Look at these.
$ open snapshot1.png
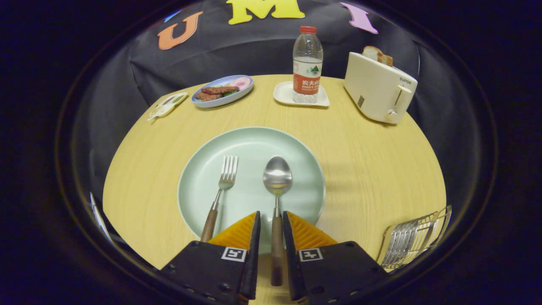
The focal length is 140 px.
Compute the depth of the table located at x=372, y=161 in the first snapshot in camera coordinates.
201 mm
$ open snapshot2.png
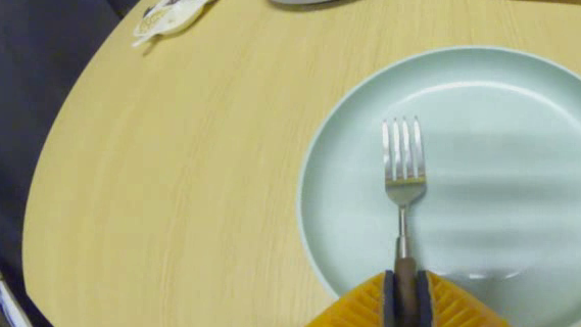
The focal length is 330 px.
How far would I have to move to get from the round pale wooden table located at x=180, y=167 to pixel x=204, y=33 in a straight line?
224 mm
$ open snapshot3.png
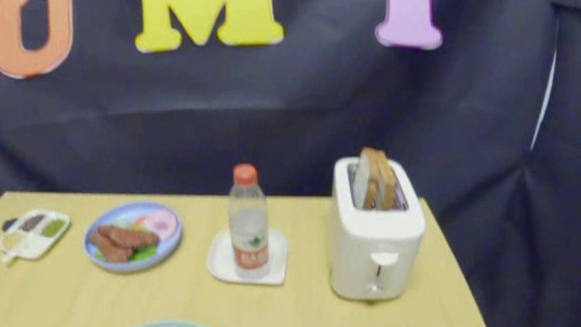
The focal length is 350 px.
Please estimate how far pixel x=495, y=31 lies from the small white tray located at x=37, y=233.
1218 mm
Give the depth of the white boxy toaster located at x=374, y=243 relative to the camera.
444 mm
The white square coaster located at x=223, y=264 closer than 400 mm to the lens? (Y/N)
N
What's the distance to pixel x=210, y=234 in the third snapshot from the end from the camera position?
115 mm
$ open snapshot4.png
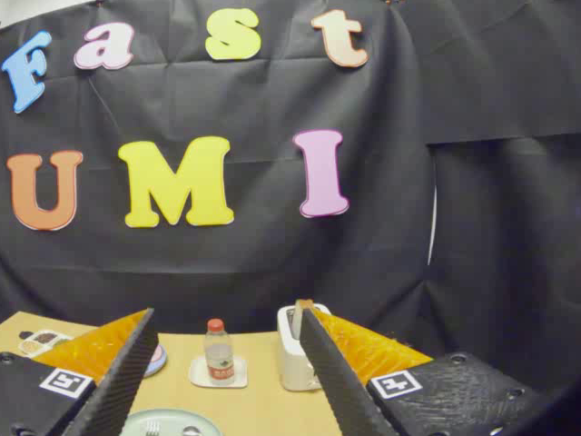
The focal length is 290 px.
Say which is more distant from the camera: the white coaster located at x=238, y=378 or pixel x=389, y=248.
pixel x=389, y=248
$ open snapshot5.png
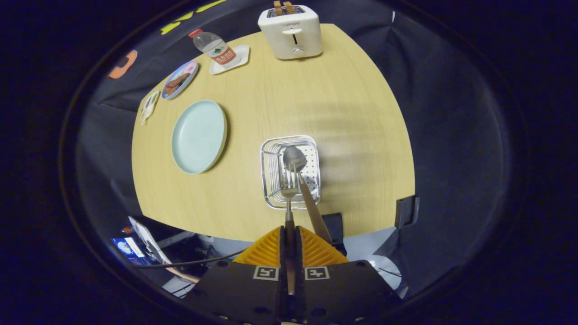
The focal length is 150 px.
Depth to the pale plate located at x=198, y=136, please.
322 mm
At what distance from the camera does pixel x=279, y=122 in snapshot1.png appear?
275 mm
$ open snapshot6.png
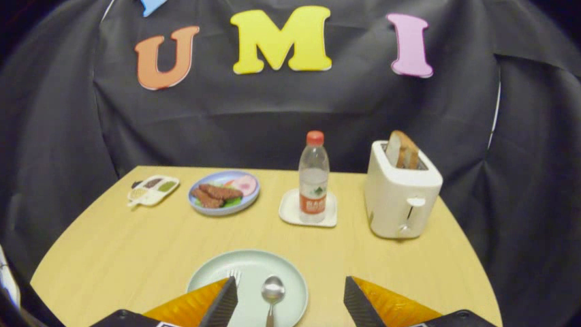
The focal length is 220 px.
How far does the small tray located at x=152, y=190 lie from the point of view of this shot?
597 mm
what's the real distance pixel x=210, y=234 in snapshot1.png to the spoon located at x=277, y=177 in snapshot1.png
124 mm
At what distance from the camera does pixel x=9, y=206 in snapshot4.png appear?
695 mm
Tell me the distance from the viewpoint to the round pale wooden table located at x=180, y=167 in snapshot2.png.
288 mm
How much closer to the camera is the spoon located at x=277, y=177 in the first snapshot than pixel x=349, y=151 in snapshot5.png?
89 mm
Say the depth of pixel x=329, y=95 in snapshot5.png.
276 mm
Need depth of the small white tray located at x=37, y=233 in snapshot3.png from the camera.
604 mm
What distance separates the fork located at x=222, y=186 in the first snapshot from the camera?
185 mm
